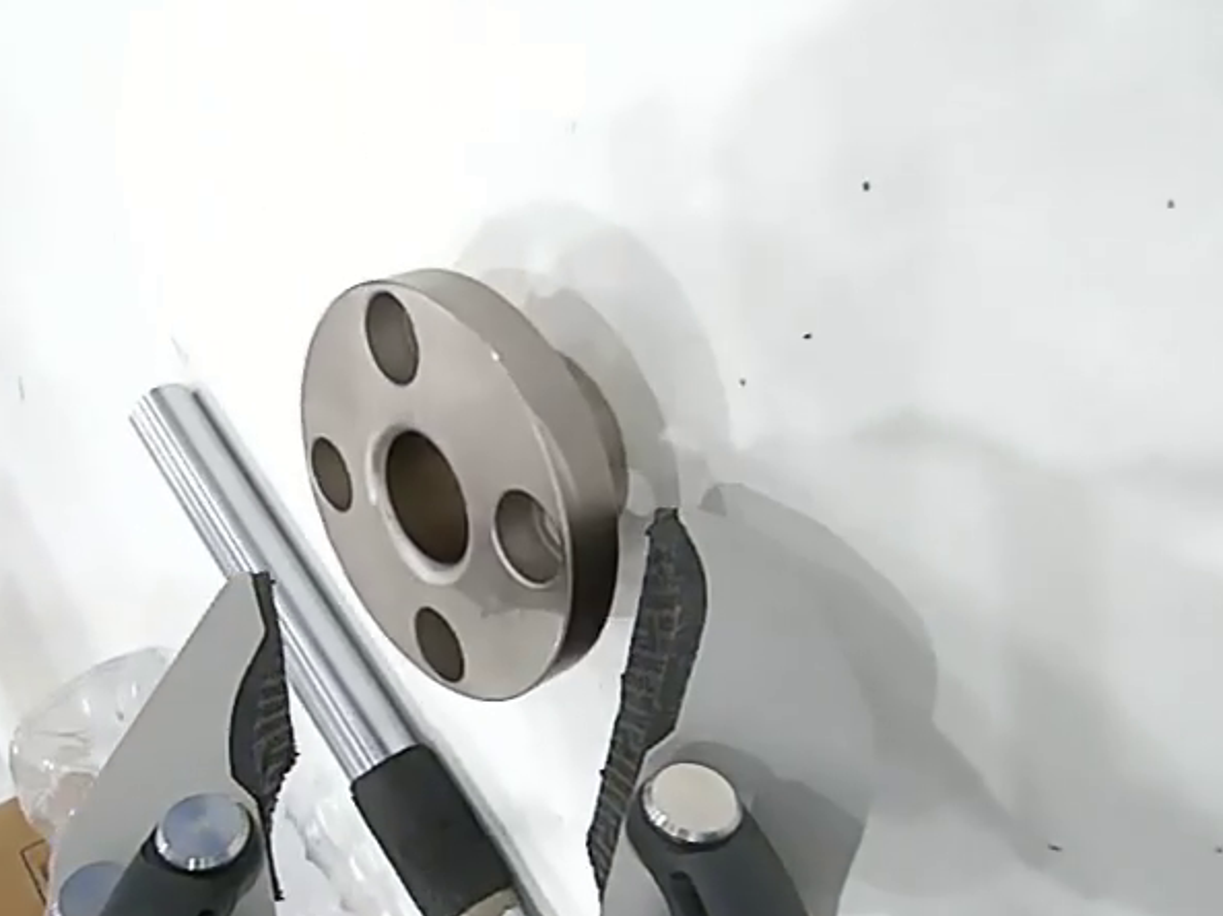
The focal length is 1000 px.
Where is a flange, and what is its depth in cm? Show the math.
Position in the image: (467, 483)
Edge pixels: (404, 275), (541, 686)
Size in the image = √((541 - 404)² + (686 - 275)²) = 433 px
True size ≈ 5.1 cm
Depth = focal length × true size / size in the image = 1000 × 5.1 / 433 = 11.8 cm
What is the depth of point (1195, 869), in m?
0.09
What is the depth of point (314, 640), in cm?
20.8
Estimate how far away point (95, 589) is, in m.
0.39
